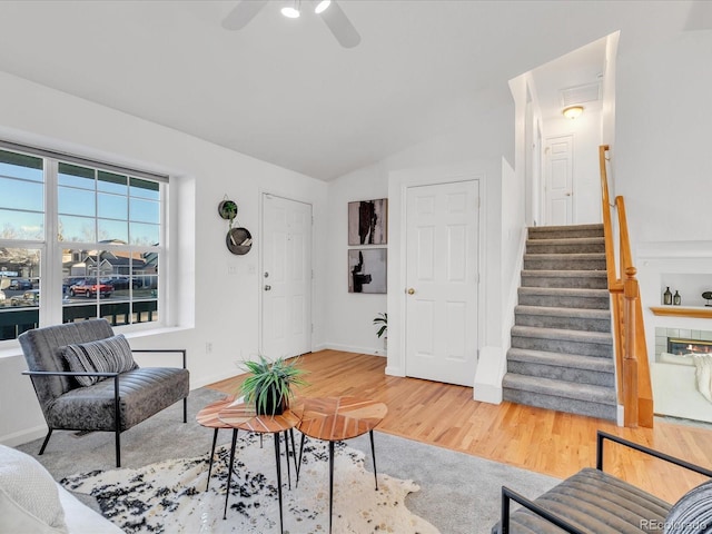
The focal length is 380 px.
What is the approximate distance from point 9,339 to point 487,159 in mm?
4144

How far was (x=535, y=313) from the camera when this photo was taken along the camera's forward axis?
3891mm

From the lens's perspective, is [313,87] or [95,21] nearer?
[95,21]

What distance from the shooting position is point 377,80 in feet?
10.8

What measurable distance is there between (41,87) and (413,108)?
3032 mm

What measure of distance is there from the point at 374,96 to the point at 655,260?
11.7ft

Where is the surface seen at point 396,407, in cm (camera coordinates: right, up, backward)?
(34, -118, -321)

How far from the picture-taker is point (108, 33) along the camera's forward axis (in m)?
2.29

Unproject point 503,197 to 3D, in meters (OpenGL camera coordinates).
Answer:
(1.41, 0.67, -3.65)

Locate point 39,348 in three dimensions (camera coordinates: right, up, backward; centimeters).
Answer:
(-191, -49, -230)

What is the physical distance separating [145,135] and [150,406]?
219 centimetres

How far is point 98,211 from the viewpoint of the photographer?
3.19 metres

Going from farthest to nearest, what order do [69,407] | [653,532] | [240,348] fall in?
[240,348]
[69,407]
[653,532]

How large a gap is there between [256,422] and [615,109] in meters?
4.71

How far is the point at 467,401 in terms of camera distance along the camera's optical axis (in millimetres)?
3369

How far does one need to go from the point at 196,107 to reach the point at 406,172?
2.09m

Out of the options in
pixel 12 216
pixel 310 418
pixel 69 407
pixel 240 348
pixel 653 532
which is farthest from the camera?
pixel 240 348

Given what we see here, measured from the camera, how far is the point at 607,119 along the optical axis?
484 cm

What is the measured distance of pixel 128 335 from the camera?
10.6ft

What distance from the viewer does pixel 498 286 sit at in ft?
11.8

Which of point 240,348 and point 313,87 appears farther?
point 240,348

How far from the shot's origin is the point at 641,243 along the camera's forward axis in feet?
13.4

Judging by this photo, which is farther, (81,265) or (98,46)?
(81,265)
